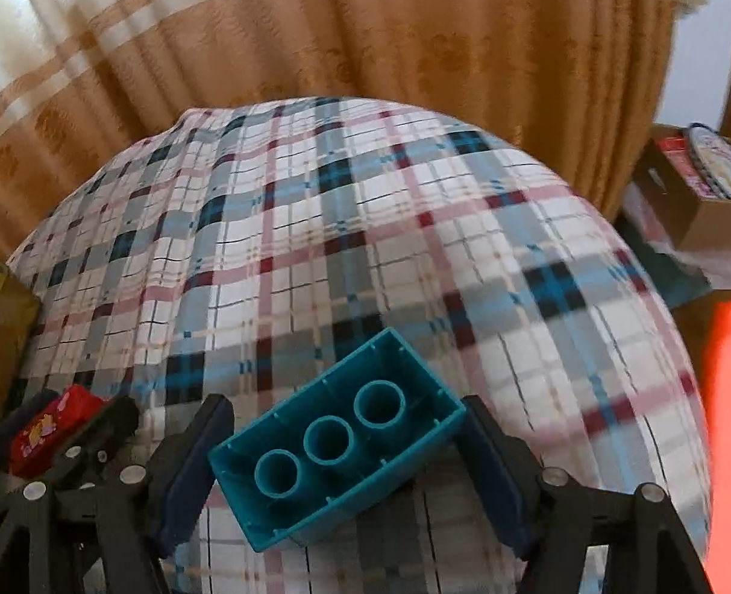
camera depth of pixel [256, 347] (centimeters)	15.3
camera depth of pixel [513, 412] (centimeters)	11.3
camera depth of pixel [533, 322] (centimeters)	12.8
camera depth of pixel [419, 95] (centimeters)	52.2
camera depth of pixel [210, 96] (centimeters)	41.6
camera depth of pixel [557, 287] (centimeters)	13.4
